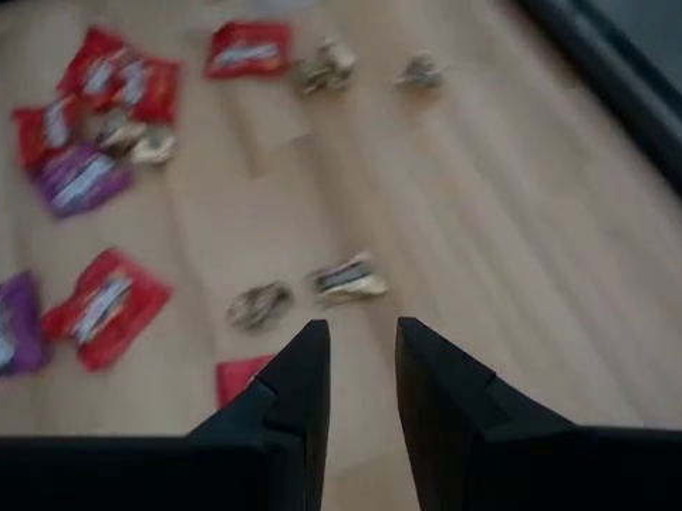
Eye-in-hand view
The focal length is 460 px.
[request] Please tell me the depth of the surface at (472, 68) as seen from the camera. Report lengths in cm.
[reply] 45.1 cm
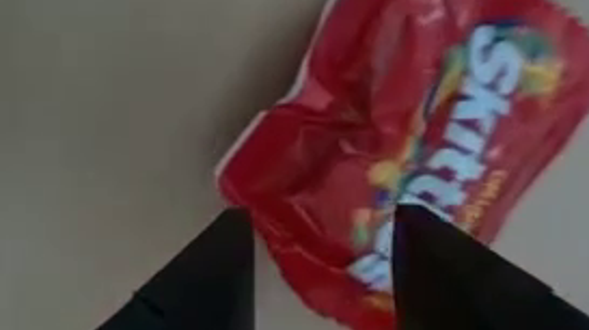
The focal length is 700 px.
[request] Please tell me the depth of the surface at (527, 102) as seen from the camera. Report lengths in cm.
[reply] 14.5 cm
